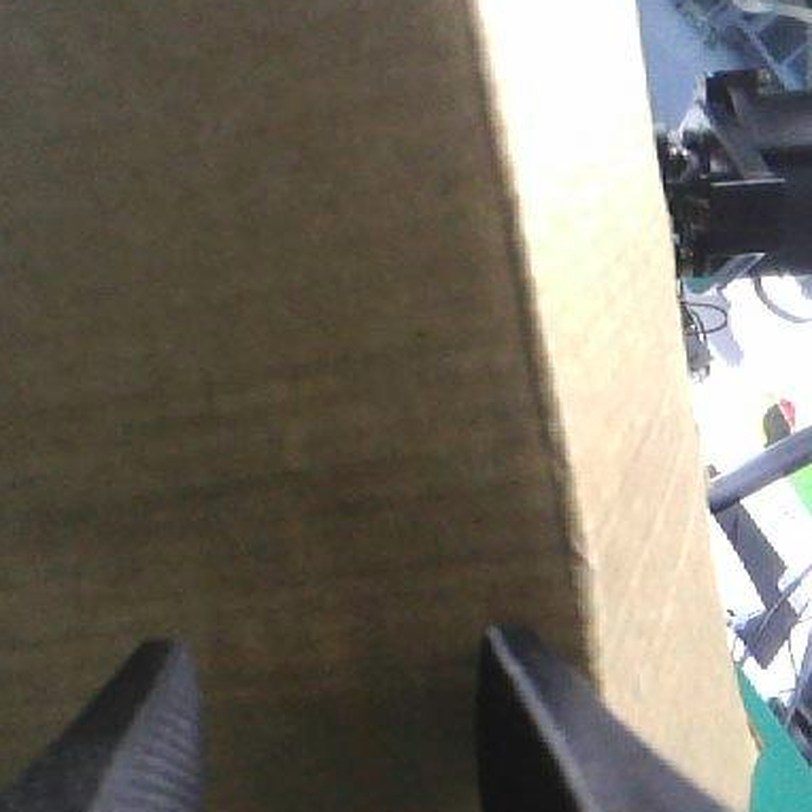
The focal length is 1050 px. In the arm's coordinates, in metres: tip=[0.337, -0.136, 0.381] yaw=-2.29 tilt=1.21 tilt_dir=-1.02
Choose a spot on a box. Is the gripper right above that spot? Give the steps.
Box: pixel (190, 360)
Spot straight below the gripper: (300, 737)
Offset right in the image ≈ -0.031 m
Offset up in the image ≈ 0.028 m
Image right, in the arm's axes = (cos(yaw), sin(yaw)) = (cos(-2.29), sin(-2.29)) = (-0.659, -0.752)
Image up, in the arm's axes = (-sin(yaw), cos(yaw)) = (0.752, -0.659)
Move = offset right × image right + offset up × image up = -0.031 × (-0.659, -0.752) + 0.028 × (0.752, -0.659) = (0.041, 0.005) m
Goal = tip + move = (0.337, -0.136) + (0.041, 0.005) = (0.378, -0.131) m
Distance to move = √(0.041² + 0.005²) = 0.041 m
Lined up (within 0.02 m)? 0.041 ≥ 0.02, so no
